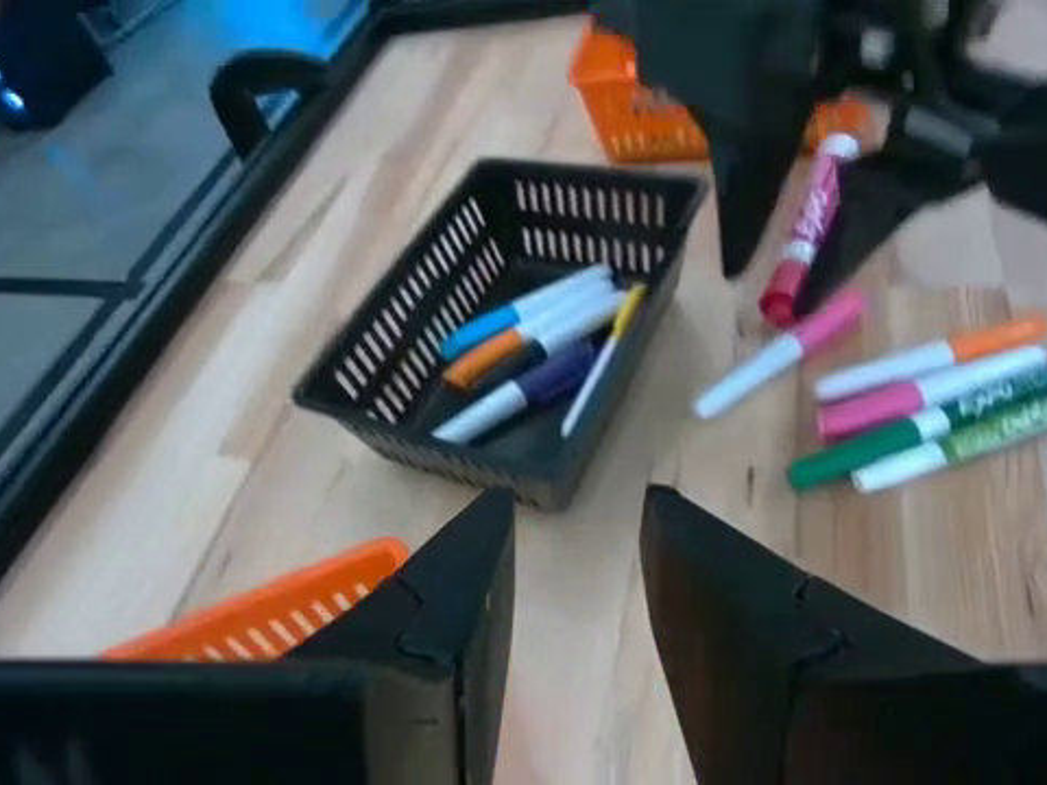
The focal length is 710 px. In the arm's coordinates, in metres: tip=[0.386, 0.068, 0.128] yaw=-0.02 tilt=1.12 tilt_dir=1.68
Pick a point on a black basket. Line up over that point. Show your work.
Black basket: at (535, 219)
Going straight down, the gripper lands at: (677, 770)
Error right in the image ≈ -0.028 m
Error up in the image ≈ 0.234 m
Image right, in the arm's axes = (cos(yaw), sin(yaw)) = (cos(-0.02), sin(-0.02)) = (1.000, -0.020)
Image up, in the arm's axes = (-sin(yaw), cos(yaw)) = (0.020, 1.000)
Move = error right × image right + error up × image up = -0.028 × (1.000, -0.020) + 0.234 × (0.020, 1.000) = (-0.023, 0.235) m
Target = tip + move = (0.386, 0.068) + (-0.023, 0.235) = (0.363, 0.303) m
Length of the move = √((-0.023)² + 0.235²) = 0.236 m
Lined up before the move (within 0.02 m)? 0.236 ≥ 0.02, so no
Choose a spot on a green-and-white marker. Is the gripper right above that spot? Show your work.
Green-and-white marker: at (901, 435)
Going straight down, the gripper lands at: (677, 770)
Error right in the image ≈ 0.093 m
Error up in the image ≈ 0.097 m
Image right, in the arm's axes = (cos(yaw), sin(yaw)) = (cos(-0.02), sin(-0.02)) = (1.000, -0.020)
Image up, in the arm's axes = (-sin(yaw), cos(yaw)) = (0.020, 1.000)
Move = error right × image right + error up × image up = 0.093 × (1.000, -0.020) + 0.097 × (0.020, 1.000) = (0.095, 0.095) m
Target = tip + move = (0.386, 0.068) + (0.095, 0.095) = (0.481, 0.163) m
Length of the move = √(0.095² + 0.095²) = 0.134 m
Lined up (within 0.02 m)? 0.134 ≥ 0.02, so no
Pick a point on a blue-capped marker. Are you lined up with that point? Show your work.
Blue-capped marker: at (509, 315)
Going straight down, the gripper lands at: (677, 770)
Error right in the image ≈ -0.045 m
Error up in the image ≈ 0.187 m
Image right, in the arm's axes = (cos(yaw), sin(yaw)) = (cos(-0.02), sin(-0.02)) = (1.000, -0.020)
Image up, in the arm's axes = (-sin(yaw), cos(yaw)) = (0.020, 1.000)
Move = error right × image right + error up × image up = -0.045 × (1.000, -0.020) + 0.187 × (0.020, 1.000) = (-0.041, 0.188) m
Target = tip + move = (0.386, 0.068) + (-0.041, 0.188) = (0.345, 0.256) m
Length of the move = √((-0.041)² + 0.188²) = 0.192 m
Lined up (within 0.02 m)? 0.192 ≥ 0.02, so no
